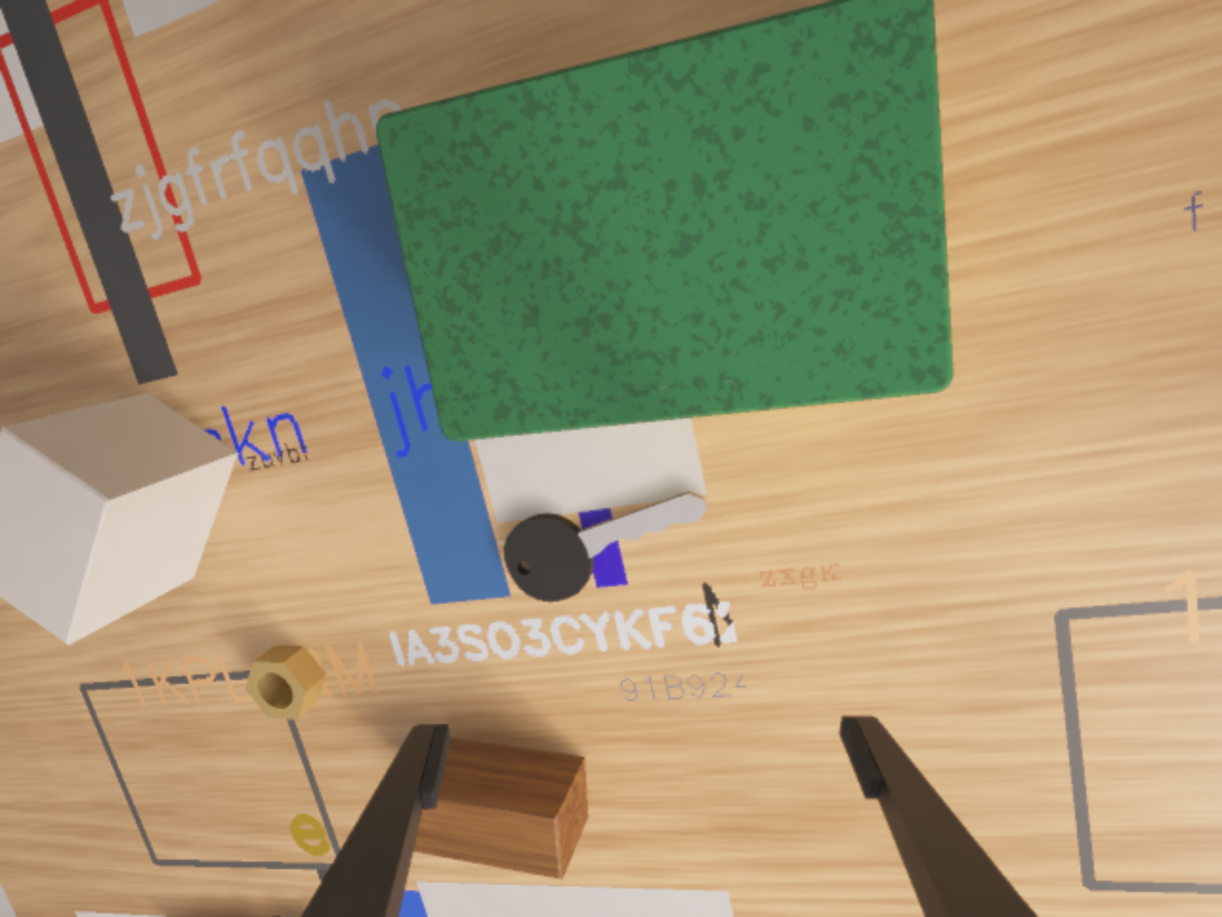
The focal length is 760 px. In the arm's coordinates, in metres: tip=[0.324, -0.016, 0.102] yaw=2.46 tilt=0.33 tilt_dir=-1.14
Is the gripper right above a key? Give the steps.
Key: at (575, 547)
Where the gripper would land: (695, 594)
Gap right in the image ≈ -0.032 m
Gap up in the image ≈ 0.010 m
Image right, in the arm's axes = (cos(yaw), sin(yaw)) = (cos(2.46), sin(2.46)) = (-0.777, 0.630)
Image up, in the arm's axes = (-sin(yaw), cos(yaw)) = (-0.630, -0.777)
Move = gap right × image right + gap up × image up = -0.032 × (-0.777, 0.630) + 0.010 × (-0.630, -0.777) = (0.019, -0.028) m
New position = tip + move = (0.324, -0.016) + (0.019, -0.028) = (0.343, -0.044) m
Length of the move = √(0.019² + (-0.028)²) = 0.034 m
Lined up (within 0.02 m)? 0.034 ≥ 0.02, so no
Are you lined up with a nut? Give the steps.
Nut: at (275, 690)
Where the gripper would land: (695, 594)
Gap right in the image ≈ -0.130 m
Gap up in the image ≈ -0.049 m
Image right, in the arm's axes = (cos(yaw), sin(yaw)) = (cos(2.46), sin(2.46)) = (-0.777, 0.630)
Image up, in the arm's axes = (-sin(yaw), cos(yaw)) = (-0.630, -0.777)
Move = gap right × image right + gap up × image up = -0.130 × (-0.777, 0.630) + (-0.049) × (-0.630, -0.777) = (0.132, -0.044) m
New position = tip + move = (0.324, -0.016) + (0.132, -0.044) = (0.456, -0.060) m
Length of the move = √(0.132² + (-0.044)²) = 0.139 m
Lined up (within 0.02 m)? 0.139 ≥ 0.02, so no
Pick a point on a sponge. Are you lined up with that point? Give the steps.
Sponge: at (684, 228)
Where the gripper would land: (695, 594)
Gap right in the image ≈ 0.002 m
Gap up in the image ≈ 0.090 m
Image right, in the arm's axes = (cos(yaw), sin(yaw)) = (cos(2.46), sin(2.46)) = (-0.777, 0.630)
Image up, in the arm's axes = (-sin(yaw), cos(yaw)) = (-0.630, -0.777)
Move = gap right × image right + gap up × image up = 0.002 × (-0.777, 0.630) + 0.090 × (-0.630, -0.777) = (-0.058, -0.069) m
New position = tip + move = (0.324, -0.016) + (-0.058, -0.069) = (0.266, -0.085) m
Length of the move = √((-0.058)² + (-0.069)²) = 0.090 m
Lined up (within 0.02 m)? 0.090 ≥ 0.02, so no
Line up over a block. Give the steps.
Block: at (506, 809)
Where the gripper would land: (695, 594)
Gap right in the image ≈ -0.044 m
Gap up in the image ≈ -0.057 m
Image right, in the arm's axes = (cos(yaw), sin(yaw)) = (cos(2.46), sin(2.46)) = (-0.777, 0.630)
Image up, in the arm's axes = (-sin(yaw), cos(yaw)) = (-0.630, -0.777)
Move = gap right × image right + gap up × image up = -0.044 × (-0.777, 0.630) + (-0.057) × (-0.630, -0.777) = (0.070, 0.017) m
New position = tip + move = (0.324, -0.016) + (0.070, 0.017) = (0.394, 0.001) m
Length of the move = √(0.070² + 0.017²) = 0.072 m
Lined up before the move (within 0.02 m)? 0.072 ≥ 0.02, so no
